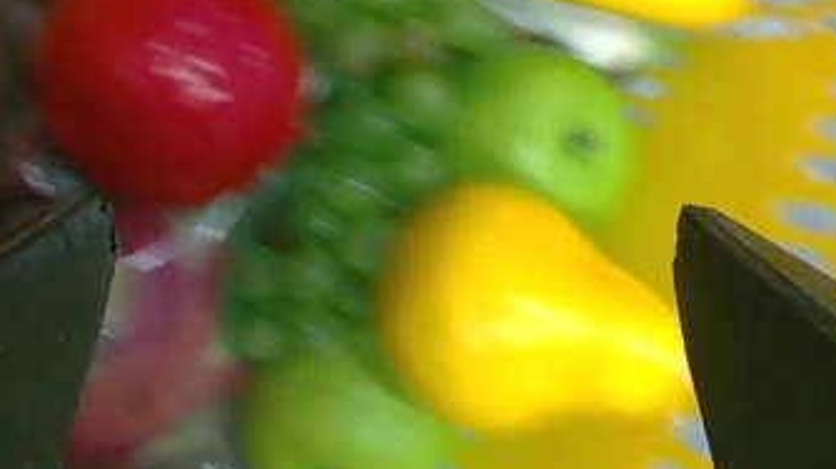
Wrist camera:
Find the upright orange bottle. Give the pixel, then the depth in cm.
There isn't an upright orange bottle in this view.
Distance of the yellow pear located at (512, 315) from the gripper fingertips? No need to be exact. Reply in plain English.
Looks like 12 centimetres.
